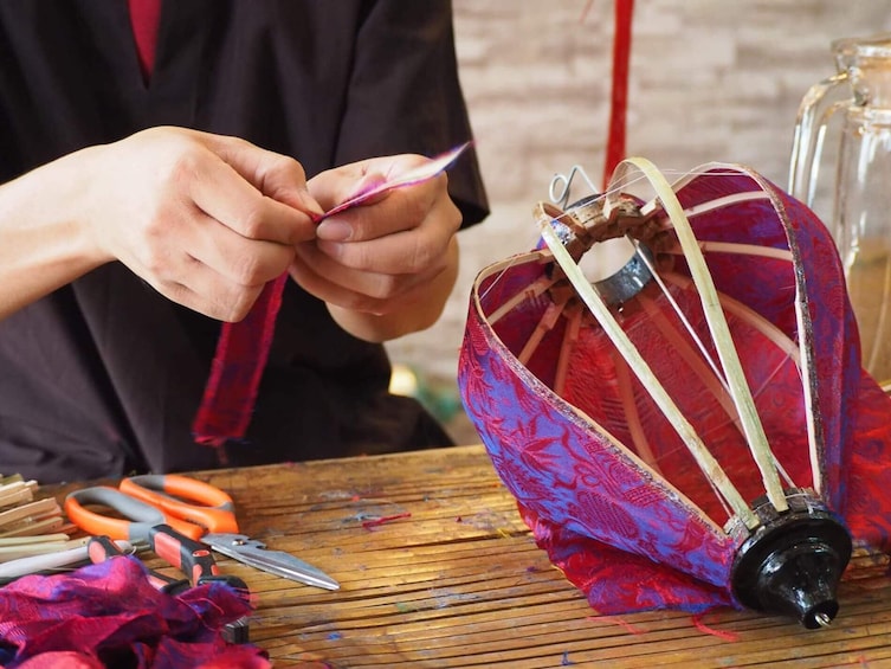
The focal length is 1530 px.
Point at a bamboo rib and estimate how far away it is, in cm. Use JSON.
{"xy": [718, 330], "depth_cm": 90.4}
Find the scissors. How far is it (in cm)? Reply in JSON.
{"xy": [183, 519], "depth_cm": 104.7}
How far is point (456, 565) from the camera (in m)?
0.99
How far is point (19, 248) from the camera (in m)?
1.09
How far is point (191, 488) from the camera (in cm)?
108.9
